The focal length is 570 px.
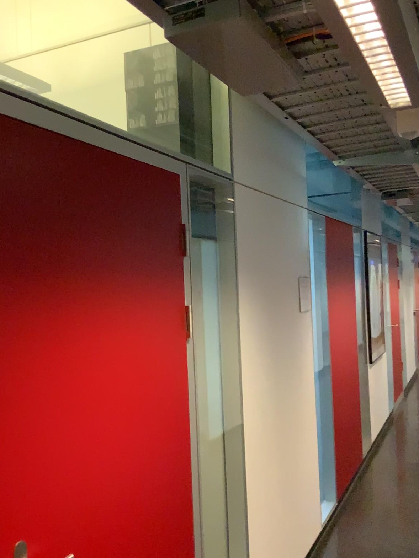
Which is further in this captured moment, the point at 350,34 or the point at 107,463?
the point at 107,463

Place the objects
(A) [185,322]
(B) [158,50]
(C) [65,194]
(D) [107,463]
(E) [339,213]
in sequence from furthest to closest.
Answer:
(E) [339,213] > (B) [158,50] > (A) [185,322] > (D) [107,463] > (C) [65,194]

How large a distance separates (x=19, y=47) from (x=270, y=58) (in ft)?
7.08

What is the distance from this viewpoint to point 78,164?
5.02 ft

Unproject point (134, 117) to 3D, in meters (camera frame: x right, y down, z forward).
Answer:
(-0.31, -0.68, 2.37)

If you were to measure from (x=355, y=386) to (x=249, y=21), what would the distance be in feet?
13.0

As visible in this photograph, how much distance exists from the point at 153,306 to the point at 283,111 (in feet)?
3.05

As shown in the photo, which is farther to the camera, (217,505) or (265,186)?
(265,186)

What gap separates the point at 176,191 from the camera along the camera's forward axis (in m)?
2.07

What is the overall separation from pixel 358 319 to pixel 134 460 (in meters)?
3.53

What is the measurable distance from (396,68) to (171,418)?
4.27ft

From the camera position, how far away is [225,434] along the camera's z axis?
8.23 feet

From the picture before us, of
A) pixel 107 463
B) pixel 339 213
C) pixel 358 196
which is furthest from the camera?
pixel 358 196

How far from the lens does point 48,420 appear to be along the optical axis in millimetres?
1387

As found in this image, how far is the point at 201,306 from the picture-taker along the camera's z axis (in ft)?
8.11

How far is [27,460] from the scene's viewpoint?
1.31 metres

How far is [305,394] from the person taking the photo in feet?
11.5

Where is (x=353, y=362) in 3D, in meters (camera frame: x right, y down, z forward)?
(1.18, 0.68, 4.69)

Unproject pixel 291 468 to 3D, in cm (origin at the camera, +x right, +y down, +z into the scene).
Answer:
(46, 107, 321)

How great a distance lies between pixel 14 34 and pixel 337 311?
9.34ft

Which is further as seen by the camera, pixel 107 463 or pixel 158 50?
pixel 158 50

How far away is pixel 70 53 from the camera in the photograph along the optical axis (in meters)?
2.96

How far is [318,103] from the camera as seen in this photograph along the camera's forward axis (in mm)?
2015
